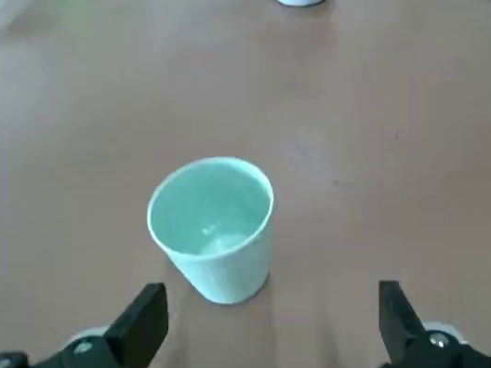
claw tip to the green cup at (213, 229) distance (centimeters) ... 13.7
